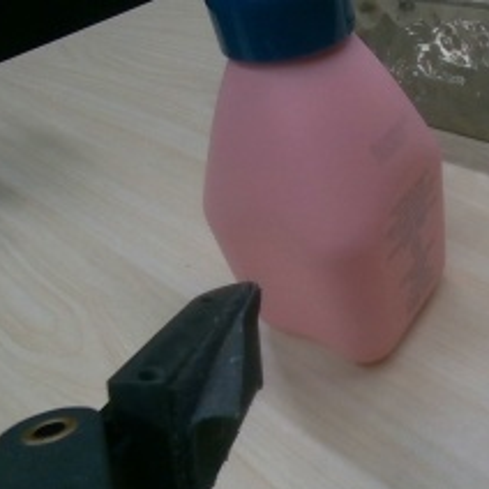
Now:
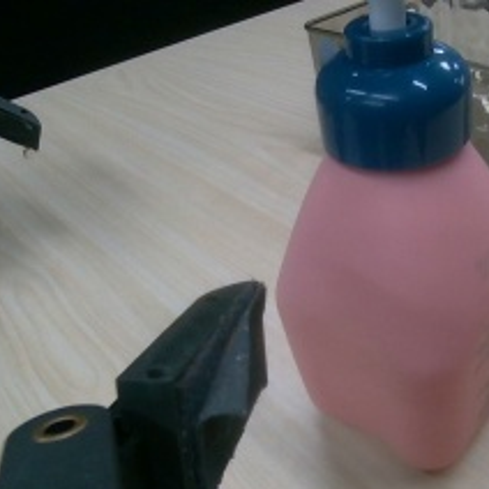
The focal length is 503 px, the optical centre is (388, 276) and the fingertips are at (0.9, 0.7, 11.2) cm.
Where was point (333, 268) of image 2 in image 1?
[244, 164]
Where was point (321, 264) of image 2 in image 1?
[234, 162]
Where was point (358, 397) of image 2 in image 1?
[291, 298]
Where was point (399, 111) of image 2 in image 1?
[278, 2]
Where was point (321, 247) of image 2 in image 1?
[233, 147]
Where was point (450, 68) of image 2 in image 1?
out of view
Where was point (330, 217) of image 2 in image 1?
[237, 116]
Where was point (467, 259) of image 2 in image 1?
[363, 143]
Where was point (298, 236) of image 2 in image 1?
[214, 141]
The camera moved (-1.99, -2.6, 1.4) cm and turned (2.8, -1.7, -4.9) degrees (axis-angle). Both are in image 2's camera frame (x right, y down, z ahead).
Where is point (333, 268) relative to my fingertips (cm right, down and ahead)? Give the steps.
Same point in image 1: (244, 164)
Lens distortion: small
With the camera's turn undone = (244, 164) rotated by (-2.8, 1.7, 4.9) degrees = (270, 179)
Parallax in y = 179 - 268 = -89 px
Pixels from centre = 179 - 276 = -97 px
Depth = (focal length * move down - pixels from centre * move ahead) / parallax = (503 * (-2.6) - (-97) * 1.4) / (-89) = (-1307.8 - (-135.8)) / (-89) = -1172 / (-89) = 13.2 cm
Right of the camera = (x - centre x) * depth / focal length = (333 - 388) * 13.2 / 503 = -1.4 cm
Down from the camera = (y - centre y) * depth / focal length = (268 - 276) * 13.2 / 503 = -0.2 cm
From the fingertips = (right, down, depth) - fingertips = (-1.4, -0.2, 13.2) - (0.9, 0.7, 11.2) = (-2.3, -0.9, 2.0) cm
Would the fingertips close on that exact spot? no
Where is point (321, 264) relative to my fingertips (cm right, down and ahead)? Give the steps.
Same point in image 1: (234, 162)
Lens distortion: small
With the camera's turn undone = (234, 162) rotated by (-2.8, 1.7, 4.9) degrees = (261, 177)
Parallax in y = 177 - 264 = -87 px
Pixels from centre = 177 - 276 = -99 px
Depth = (focal length * move down - pixels from centre * move ahead) / parallax = (503 * (-2.6) - (-99) * 1.4) / (-87) = (-1307.8 - (-138.6)) / (-87) = -1169.2 / (-87) = 13.4 cm
Right of the camera = (x - centre x) * depth / focal length = (321 - 388) * 13.4 / 503 = -1.8 cm
Down from the camera = (y - centre y) * depth / focal length = (264 - 276) * 13.4 / 503 = -0.3 cm
From the fingertips = (right, down, depth) - fingertips = (-1.8, -0.3, 13.4) - (0.9, 0.7, 11.2) = (-2.7, -1.0, 2.2) cm
Would the fingertips close on that exact spot? no
